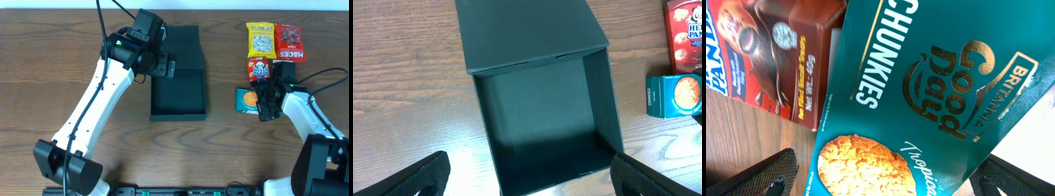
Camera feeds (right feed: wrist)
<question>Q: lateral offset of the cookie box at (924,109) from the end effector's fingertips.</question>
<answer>1.9cm right</answer>
